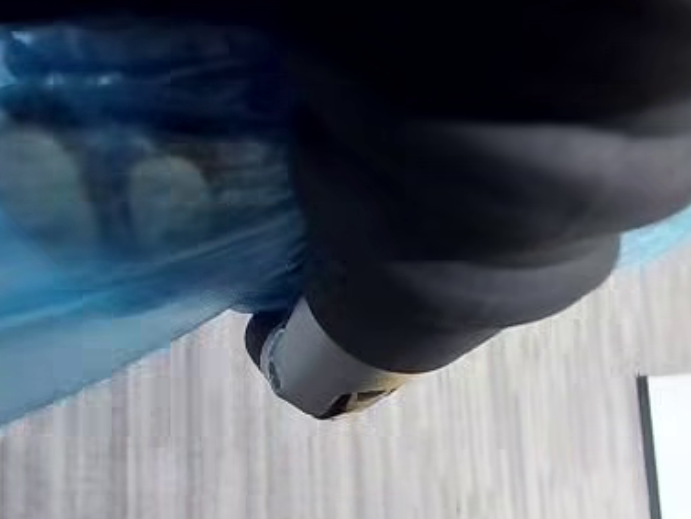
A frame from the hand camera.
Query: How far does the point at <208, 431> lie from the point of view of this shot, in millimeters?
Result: 740 mm.
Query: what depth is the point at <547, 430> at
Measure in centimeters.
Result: 154.4 cm.
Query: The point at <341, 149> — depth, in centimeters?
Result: 7.4 cm.
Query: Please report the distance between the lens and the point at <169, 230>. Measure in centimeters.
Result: 9.9 cm.
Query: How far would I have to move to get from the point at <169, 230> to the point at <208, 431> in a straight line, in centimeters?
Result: 70.5 cm.
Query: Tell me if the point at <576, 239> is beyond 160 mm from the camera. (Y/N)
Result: N.
